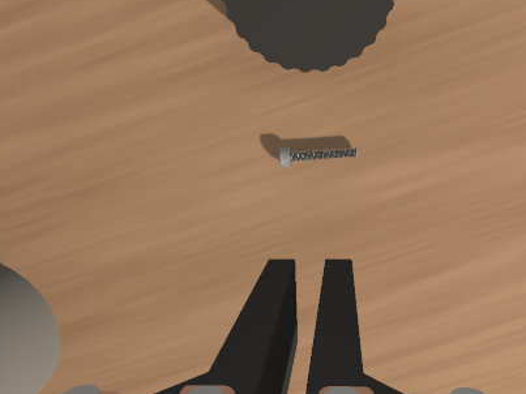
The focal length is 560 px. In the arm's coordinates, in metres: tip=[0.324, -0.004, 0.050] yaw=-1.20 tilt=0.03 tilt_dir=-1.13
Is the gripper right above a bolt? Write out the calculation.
Bolt: at (312, 155)
Where the gripper would land: (324, 185)
Offset right in the picture ≈ -0.004 m
Offset up in the picture ≈ 0.014 m
Picture right, in the arm's axes = (cos(yaw), sin(yaw)) = (cos(-1.20), sin(-1.20)) = (0.362, -0.932)
Picture up, in the arm's axes = (-sin(yaw), cos(yaw)) = (0.932, 0.362)
Move = offset right × picture right + offset up × picture up = -0.004 × (0.362, -0.932) + 0.014 × (0.932, 0.362) = (0.012, 0.009) m
Goal = tip + move = (0.324, -0.004) + (0.012, 0.009) = (0.336, 0.005) m
Length of the move = √(0.012² + 0.009²) = 0.015 m
Lined up (within 0.02 m)? 0.015 < 0.02, so yes
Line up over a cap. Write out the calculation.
Cap: at (308, 18)
Where the gripper would land: (324, 185)
Offset right in the picture ≈ -0.004 m
Offset up in the picture ≈ 0.063 m
Picture right, in the arm's axes = (cos(yaw), sin(yaw)) = (cos(-1.20), sin(-1.20)) = (0.362, -0.932)
Picture up, in the arm's axes = (-sin(yaw), cos(yaw)) = (0.932, 0.362)
Move = offset right × picture right + offset up × picture up = -0.004 × (0.362, -0.932) + 0.063 × (0.932, 0.362) = (0.057, 0.027) m
Goal = tip + move = (0.324, -0.004) + (0.057, 0.027) = (0.381, 0.023) m
Length of the move = √(0.057² + 0.027²) = 0.063 m
Lined up before the move (within 0.02 m)? 0.063 ≥ 0.02, so no
